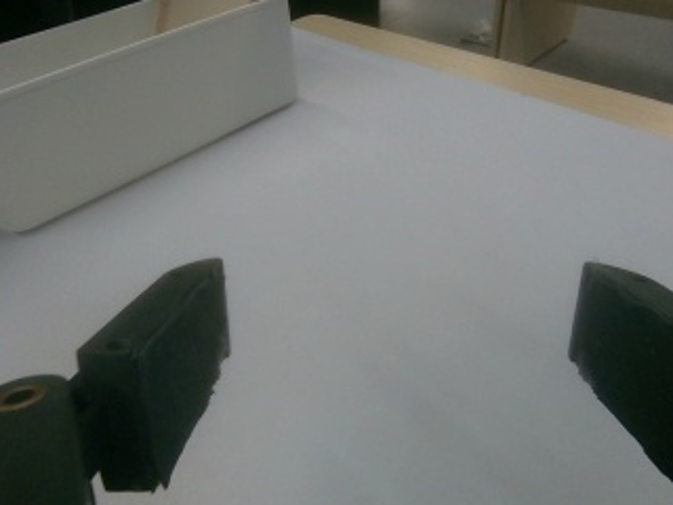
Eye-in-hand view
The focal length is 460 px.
Who's closer to the camera, the spot at (671, 400) or the bin @ (120, 116)? Use a full sentence.
=> Between the bin @ (120, 116) and the spot at (671, 400), the nearer to the camera turns out to be the spot at (671, 400).
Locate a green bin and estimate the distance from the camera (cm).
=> The camera can't see the green bin from here.
